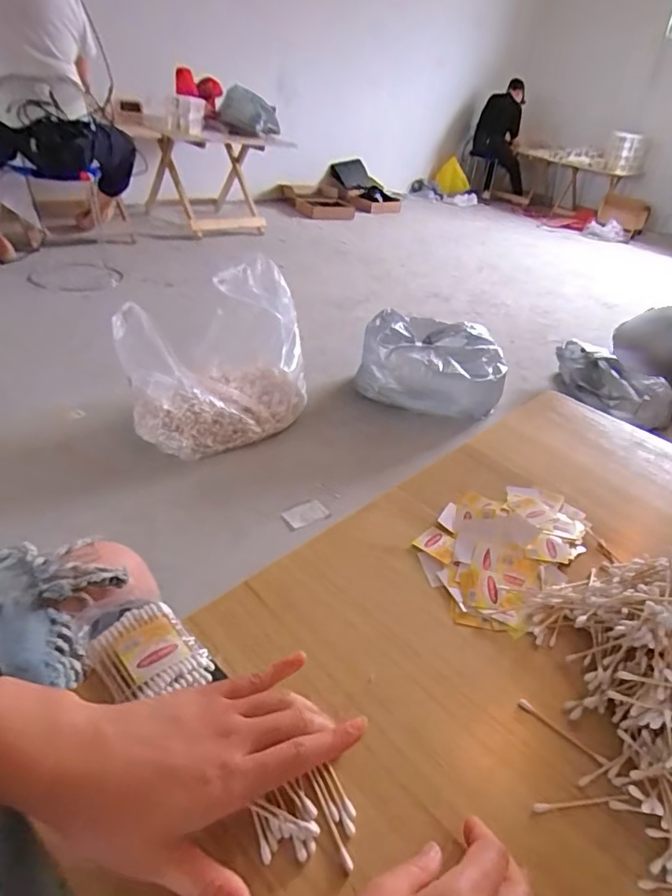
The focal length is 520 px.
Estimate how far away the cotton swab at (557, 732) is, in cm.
37.9
